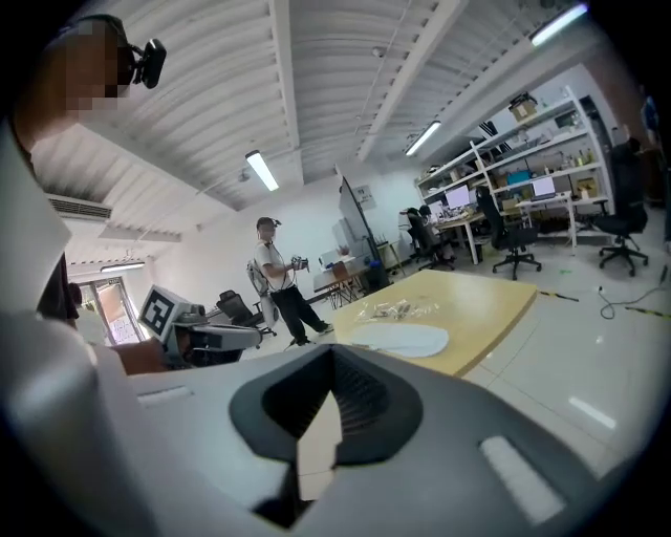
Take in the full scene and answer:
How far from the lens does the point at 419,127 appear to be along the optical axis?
101.51 inches

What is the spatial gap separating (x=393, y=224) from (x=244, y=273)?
368.2 cm

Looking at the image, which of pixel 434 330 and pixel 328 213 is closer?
pixel 434 330

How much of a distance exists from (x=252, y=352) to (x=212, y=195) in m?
2.804

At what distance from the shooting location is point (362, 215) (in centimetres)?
159.5

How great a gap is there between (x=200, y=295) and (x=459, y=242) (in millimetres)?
6363

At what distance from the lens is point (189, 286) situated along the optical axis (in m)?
3.161

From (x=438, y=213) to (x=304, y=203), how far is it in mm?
2962

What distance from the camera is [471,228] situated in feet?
9.906

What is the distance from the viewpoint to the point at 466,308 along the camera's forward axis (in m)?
0.384

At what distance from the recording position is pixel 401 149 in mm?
3544

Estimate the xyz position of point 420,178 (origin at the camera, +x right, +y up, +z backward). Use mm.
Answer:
(2201, 2211, -3457)

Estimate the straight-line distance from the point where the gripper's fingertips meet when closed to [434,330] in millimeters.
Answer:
385

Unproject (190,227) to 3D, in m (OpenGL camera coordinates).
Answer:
(-3.623, 0.966, -3.113)

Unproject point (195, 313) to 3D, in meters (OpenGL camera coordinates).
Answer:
(-0.238, -0.082, -0.214)

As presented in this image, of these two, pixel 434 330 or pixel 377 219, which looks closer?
pixel 434 330

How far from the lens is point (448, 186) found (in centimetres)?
283.7

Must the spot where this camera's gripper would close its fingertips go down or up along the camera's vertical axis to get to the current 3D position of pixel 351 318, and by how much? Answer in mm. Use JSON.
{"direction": "down", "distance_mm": 175}

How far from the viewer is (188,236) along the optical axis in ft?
10.328

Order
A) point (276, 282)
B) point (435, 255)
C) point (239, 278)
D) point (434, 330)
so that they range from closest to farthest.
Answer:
point (434, 330), point (276, 282), point (435, 255), point (239, 278)

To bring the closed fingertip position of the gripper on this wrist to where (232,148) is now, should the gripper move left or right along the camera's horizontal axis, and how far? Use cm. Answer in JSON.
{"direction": "left", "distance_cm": 142.0}

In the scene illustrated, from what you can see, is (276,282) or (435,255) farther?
(435,255)

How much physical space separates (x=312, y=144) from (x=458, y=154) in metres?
4.339

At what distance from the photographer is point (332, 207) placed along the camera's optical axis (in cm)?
361.1

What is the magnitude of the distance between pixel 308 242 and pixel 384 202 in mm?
2034

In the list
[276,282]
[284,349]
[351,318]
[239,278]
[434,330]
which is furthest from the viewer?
[239,278]

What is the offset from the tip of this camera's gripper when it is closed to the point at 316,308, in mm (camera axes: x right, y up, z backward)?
(-376, -849, -3109)
